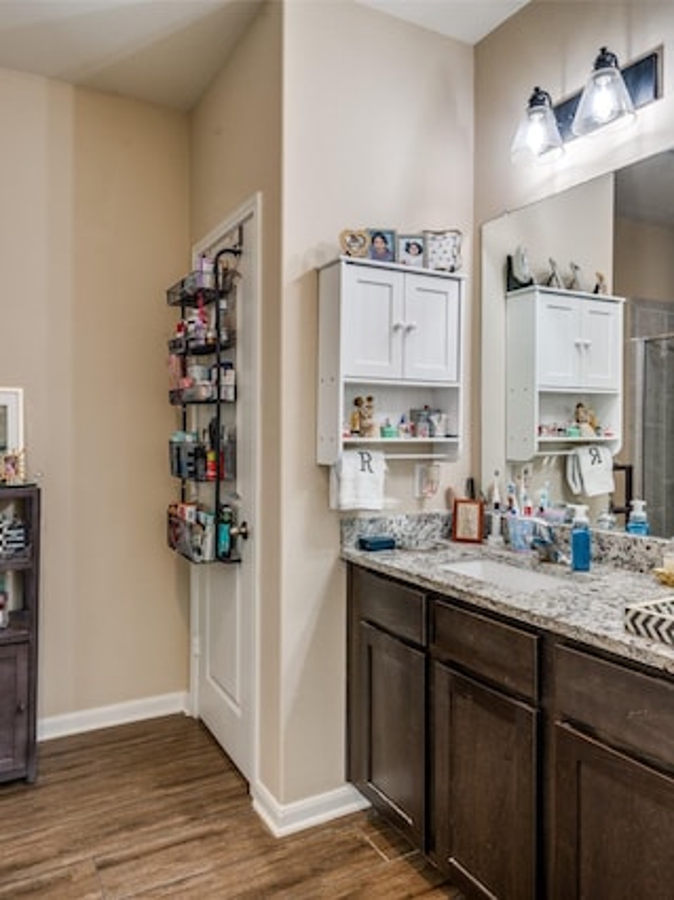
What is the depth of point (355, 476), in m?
2.291
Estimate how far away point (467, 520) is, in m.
2.514
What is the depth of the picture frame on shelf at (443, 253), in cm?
238.7
